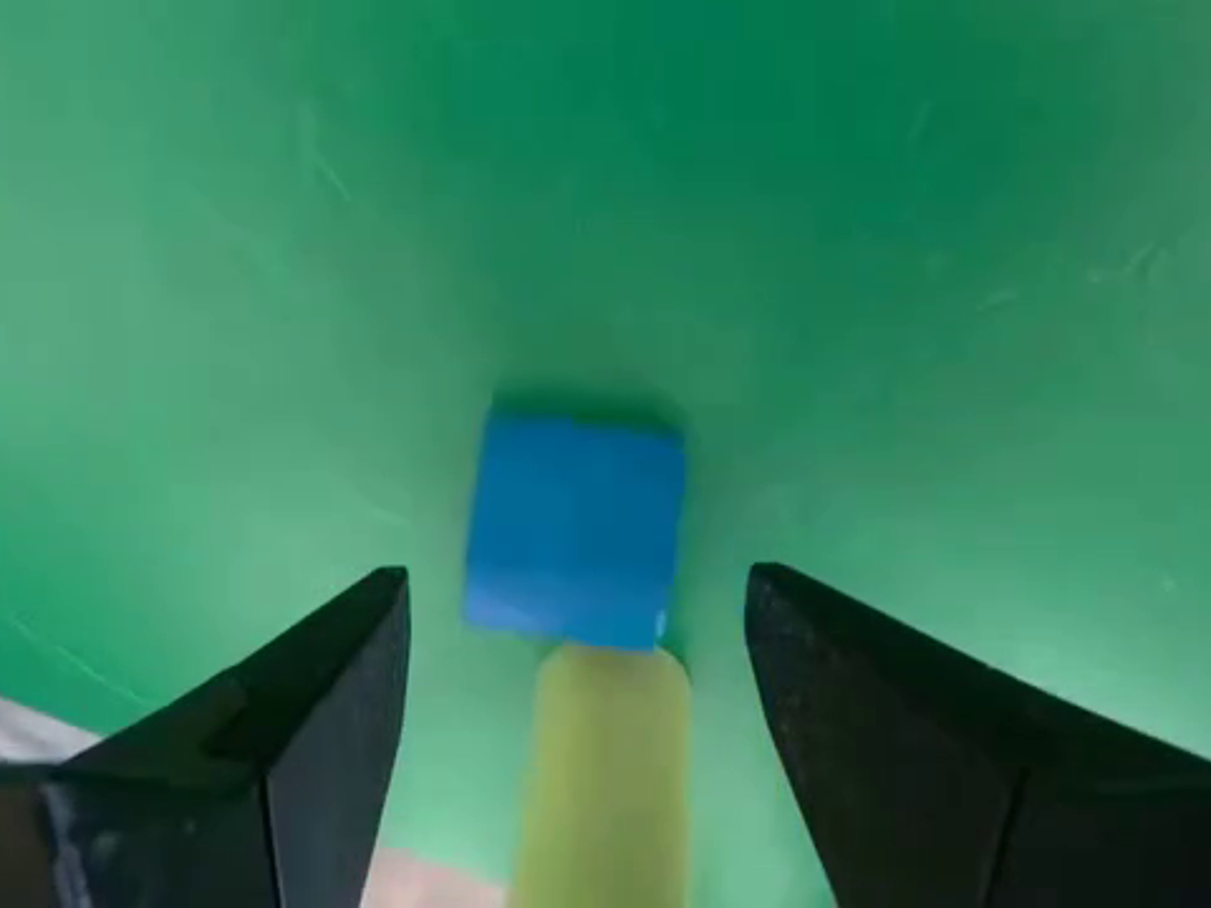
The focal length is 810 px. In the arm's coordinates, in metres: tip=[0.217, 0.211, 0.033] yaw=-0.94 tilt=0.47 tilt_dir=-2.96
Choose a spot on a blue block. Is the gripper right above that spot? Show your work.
Blue block: at (573, 528)
Going straight down, the gripper lands at: (586, 530)
Gap right in the picture ~ -0.002 m
Gap up in the picture ~ -0.001 m
Picture right, in the arm's axes = (cos(yaw), sin(yaw)) = (cos(-0.94), sin(-0.94)) = (0.590, -0.808)
Picture up, in the arm's axes = (-sin(yaw), cos(yaw)) = (0.808, 0.590)
Move = gap right * picture right + gap up * picture up = -0.002 * (0.590, -0.808) + (-0.001) * (0.808, 0.590) = (-0.002, 0.001) m
Goal = tip + move = (0.217, 0.211) + (-0.002, 0.001) = (0.215, 0.212) m
Length of the move = sqrt((-0.002)**2 + 0.001**2) = 0.002 m
Lined up (within 0.02 m)? 0.002 < 0.02, so yes
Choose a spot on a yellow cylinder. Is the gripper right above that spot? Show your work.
Yellow cylinder: at (606, 755)
Going straight down, the gripper lands at: (586, 530)
Gap right in the picture ~ 0.008 m
Gap up in the picture ~ -0.036 m
Picture right, in the arm's axes = (cos(yaw), sin(yaw)) = (cos(-0.94), sin(-0.94)) = (0.590, -0.808)
Picture up, in the arm's axes = (-sin(yaw), cos(yaw)) = (0.808, 0.590)
Move = gap right * picture right + gap up * picture up = 0.008 * (0.590, -0.808) + (-0.036) * (0.808, 0.590) = (-0.024, -0.028) m
Goal = tip + move = (0.217, 0.211) + (-0.024, -0.028) = (0.193, 0.183) m
Length of the move = sqrt((-0.024)**2 + (-0.028)**2) = 0.037 m
Lined up (within 0.02 m)? 0.037 >= 0.02, so no
